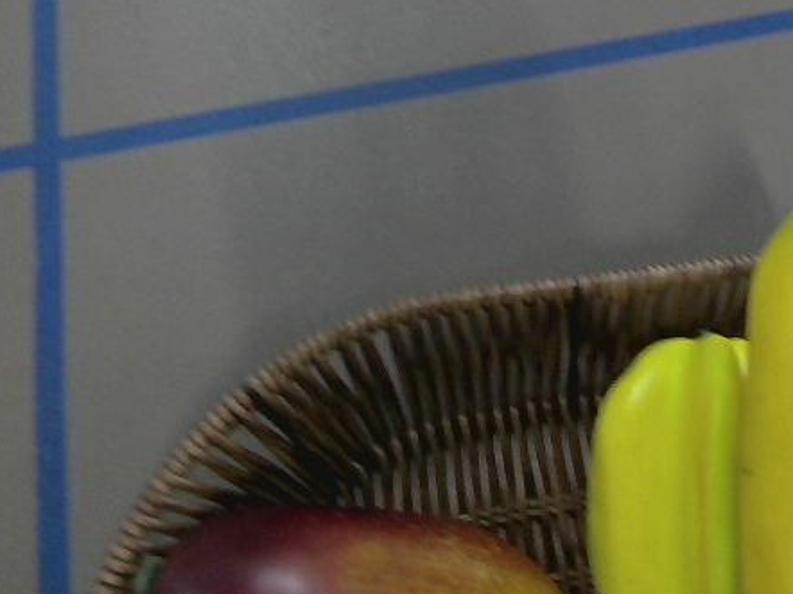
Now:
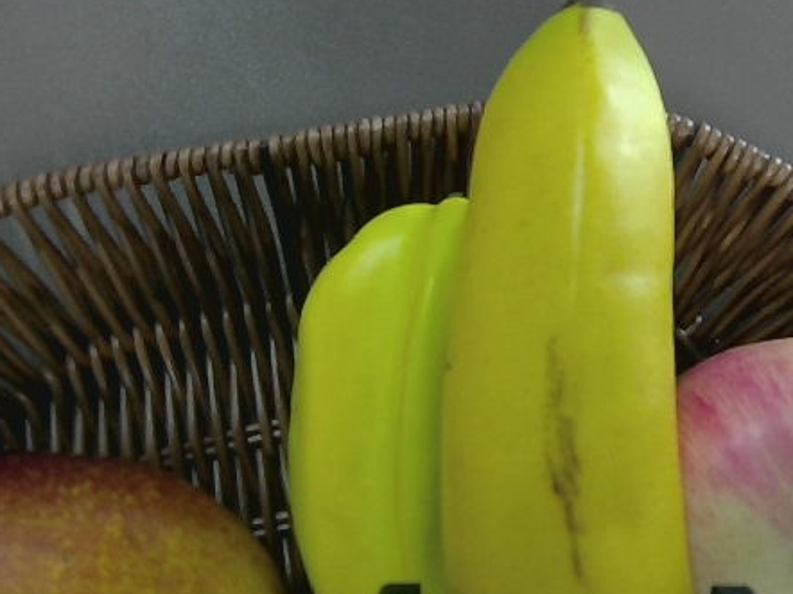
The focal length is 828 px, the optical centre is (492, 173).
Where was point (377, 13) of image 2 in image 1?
[621, 172]
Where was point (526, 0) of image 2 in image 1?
[740, 165]
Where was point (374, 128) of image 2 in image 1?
[653, 272]
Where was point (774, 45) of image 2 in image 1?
out of view
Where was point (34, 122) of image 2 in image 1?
[360, 249]
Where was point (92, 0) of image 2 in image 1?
[402, 154]
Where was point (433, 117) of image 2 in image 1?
[697, 266]
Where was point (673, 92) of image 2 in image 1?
out of view
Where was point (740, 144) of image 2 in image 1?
out of view
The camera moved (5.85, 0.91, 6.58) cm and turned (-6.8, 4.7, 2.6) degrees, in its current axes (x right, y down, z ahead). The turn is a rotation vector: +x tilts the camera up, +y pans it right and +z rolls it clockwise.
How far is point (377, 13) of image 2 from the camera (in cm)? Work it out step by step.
In image 1: (621, 172)
Lens distortion: small
Without the rotation = (621, 172) rotated by (6.8, -4.7, -2.6) degrees = (550, 69)
Shift in x = 550 − 377 = 173 px
Pixels from centre = 550 − 492 = 58 px
Depth = (focal length × move right − pixels from centre × move ahead) / shift = (828 × 5.85 − 58 × 6.58) / 173 = (4843.8 − 381.64) / 173 = 4462.16 / 173 = 25.8 cm
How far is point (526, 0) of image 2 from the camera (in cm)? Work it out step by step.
In image 1: (740, 165)
Lens distortion: small
Without the rotation = (740, 165) rotated by (6.8, -4.7, -2.6) degrees = (667, 58)
Shift in x = 667 − 526 = 141 px
Pixels from centre = 667 − 492 = 175 px
Depth = (focal length × move right − pixels from centre × move ahead) / shift = (828 × 5.85 − 175 × 6.58) / 141 = (4843.8 − 1151.5) / 141 = 3692.3 / 141 = 26.2 cm
